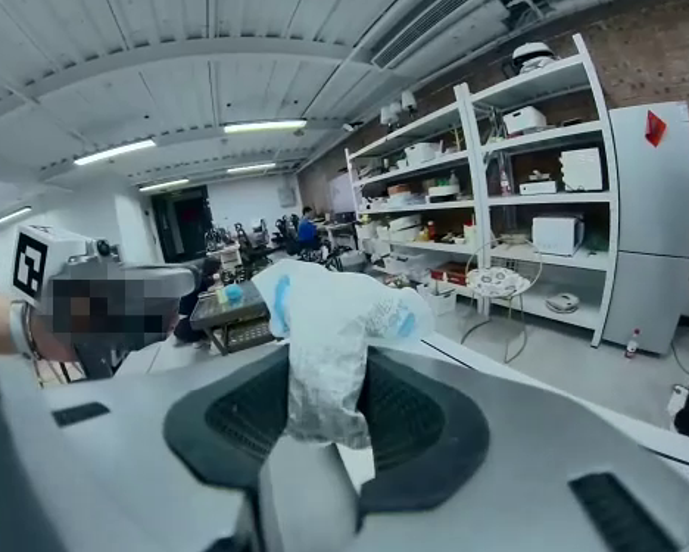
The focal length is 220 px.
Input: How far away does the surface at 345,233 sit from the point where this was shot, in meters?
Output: 4.68 m
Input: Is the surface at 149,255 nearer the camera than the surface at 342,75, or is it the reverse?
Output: the surface at 342,75
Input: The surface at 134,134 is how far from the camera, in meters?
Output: 2.09 m
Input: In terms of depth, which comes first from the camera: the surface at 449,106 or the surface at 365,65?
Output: the surface at 449,106
